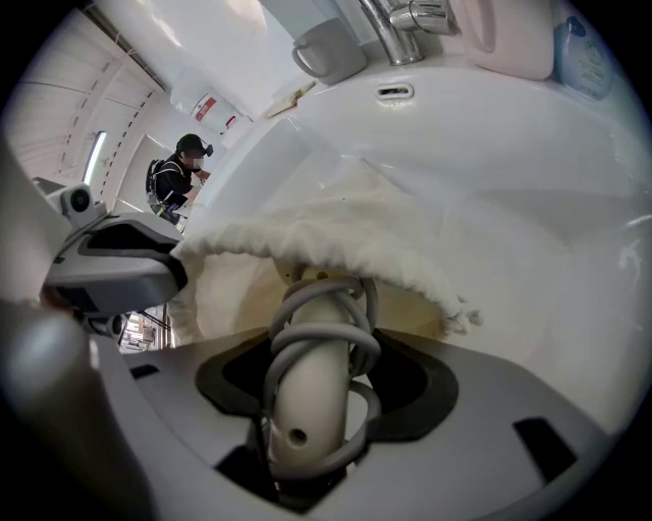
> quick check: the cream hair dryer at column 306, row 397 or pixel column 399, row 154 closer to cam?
the cream hair dryer at column 306, row 397
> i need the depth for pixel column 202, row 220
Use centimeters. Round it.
roughly 32 cm
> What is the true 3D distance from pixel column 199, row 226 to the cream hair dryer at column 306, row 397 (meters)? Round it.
roughly 0.42 m
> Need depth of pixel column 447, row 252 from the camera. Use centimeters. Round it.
roughly 14 cm
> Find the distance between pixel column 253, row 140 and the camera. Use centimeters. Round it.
roughly 33 cm
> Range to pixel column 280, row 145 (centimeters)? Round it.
roughly 33 cm
